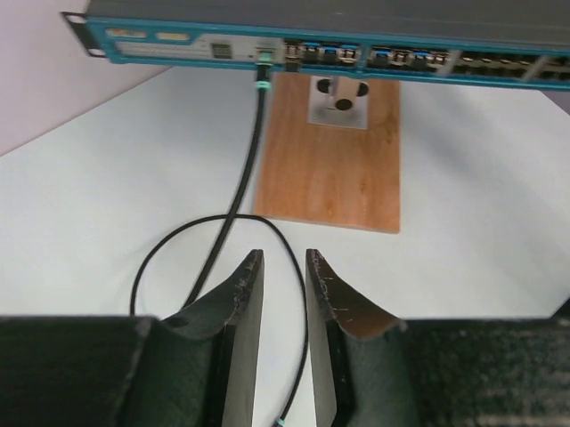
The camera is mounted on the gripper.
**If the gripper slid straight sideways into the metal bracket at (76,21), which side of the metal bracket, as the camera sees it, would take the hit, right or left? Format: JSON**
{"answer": "right"}

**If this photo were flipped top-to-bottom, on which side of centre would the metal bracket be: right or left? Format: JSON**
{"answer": "left"}

